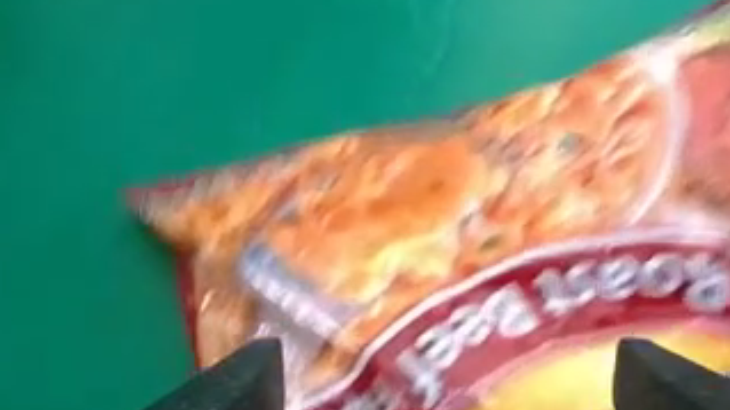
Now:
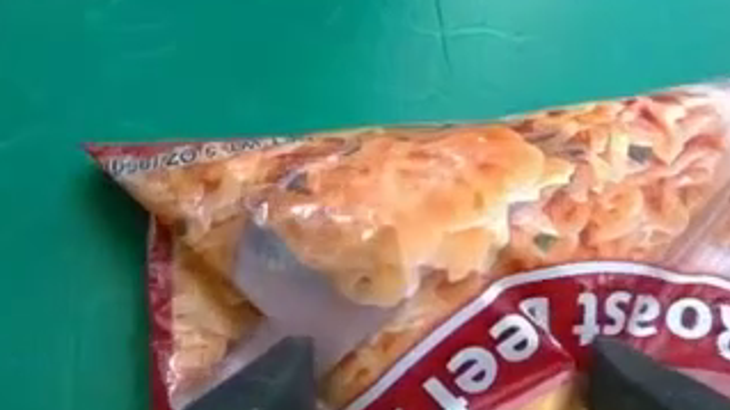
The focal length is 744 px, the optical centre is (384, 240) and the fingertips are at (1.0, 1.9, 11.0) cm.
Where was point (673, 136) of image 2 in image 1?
[603, 117]
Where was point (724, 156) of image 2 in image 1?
[658, 121]
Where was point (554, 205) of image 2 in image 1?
[497, 209]
